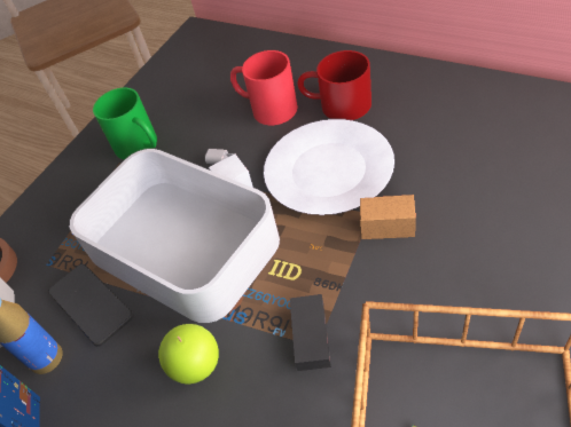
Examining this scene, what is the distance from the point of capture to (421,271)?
78.7 centimetres

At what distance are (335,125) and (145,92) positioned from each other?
396 millimetres

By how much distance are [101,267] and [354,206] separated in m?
0.386

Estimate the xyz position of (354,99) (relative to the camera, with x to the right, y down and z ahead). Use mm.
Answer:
(109, -182, 960)

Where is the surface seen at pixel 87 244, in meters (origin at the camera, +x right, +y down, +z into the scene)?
(-0.278, 0.043, 0.815)

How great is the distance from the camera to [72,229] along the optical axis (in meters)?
0.830

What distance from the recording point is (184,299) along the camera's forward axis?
0.744 m

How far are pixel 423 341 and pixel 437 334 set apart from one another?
0.023m

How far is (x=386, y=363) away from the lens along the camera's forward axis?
2.335ft

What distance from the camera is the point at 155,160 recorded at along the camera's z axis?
924 millimetres

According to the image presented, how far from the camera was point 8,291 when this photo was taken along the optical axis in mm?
853

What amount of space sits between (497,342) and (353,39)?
2.200 ft

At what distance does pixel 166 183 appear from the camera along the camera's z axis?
963 mm

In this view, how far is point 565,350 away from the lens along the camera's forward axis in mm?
681

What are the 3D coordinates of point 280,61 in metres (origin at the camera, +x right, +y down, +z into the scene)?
(-0.010, -0.252, 0.999)

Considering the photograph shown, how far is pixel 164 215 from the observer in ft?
3.012
